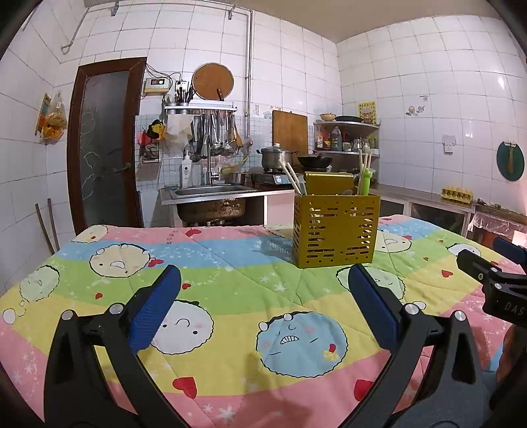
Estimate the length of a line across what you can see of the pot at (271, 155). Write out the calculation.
Real span ≈ 25.0 cm
Edges: (261, 161), (293, 154)
Span in the image = √((293 - 261)² + (161 - 154)²) = 33 px
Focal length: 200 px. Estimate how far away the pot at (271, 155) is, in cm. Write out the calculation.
Depth = focal length · real span / span in the image = 200 · 25.0 / 33 = 151.5 cm
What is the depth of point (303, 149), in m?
2.02
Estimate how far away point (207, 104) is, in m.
1.43
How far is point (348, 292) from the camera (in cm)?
25.7
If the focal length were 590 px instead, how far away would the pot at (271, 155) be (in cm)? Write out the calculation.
Depth = focal length · real span / span in the image = 590 · 25.0 / 33 = 447.0 cm
